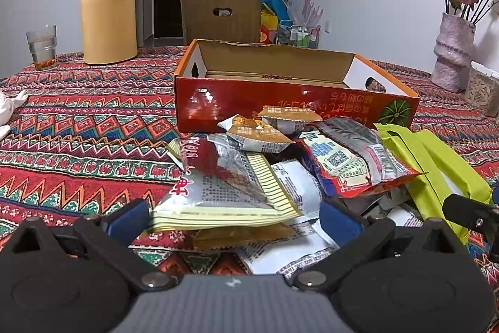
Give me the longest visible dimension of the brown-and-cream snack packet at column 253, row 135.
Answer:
6.5 cm
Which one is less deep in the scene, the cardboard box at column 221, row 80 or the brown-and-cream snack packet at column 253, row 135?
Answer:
the brown-and-cream snack packet
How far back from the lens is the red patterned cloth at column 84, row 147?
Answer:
27.7 cm
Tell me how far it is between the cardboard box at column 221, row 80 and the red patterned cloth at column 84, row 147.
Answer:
17.7 cm
